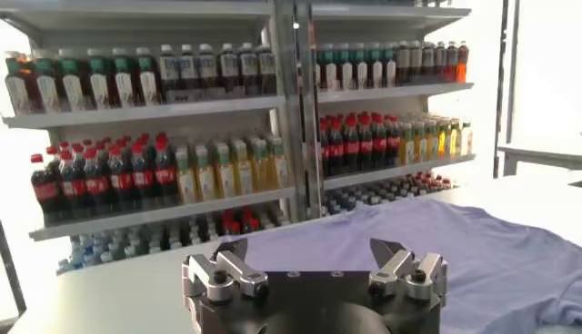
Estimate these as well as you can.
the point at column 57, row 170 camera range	37.9 inches
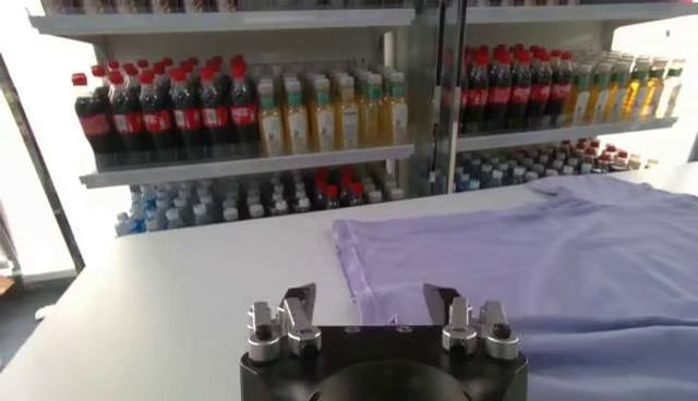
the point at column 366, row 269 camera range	15.3 inches
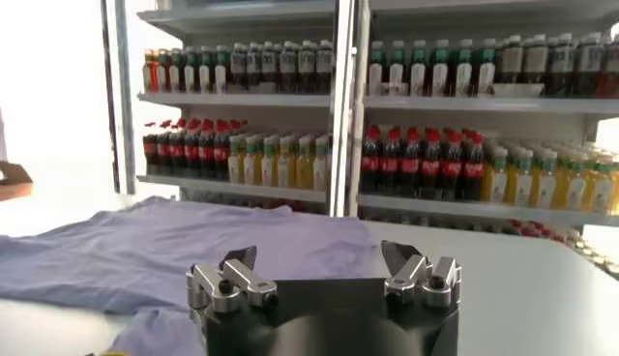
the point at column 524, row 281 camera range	13.3 inches
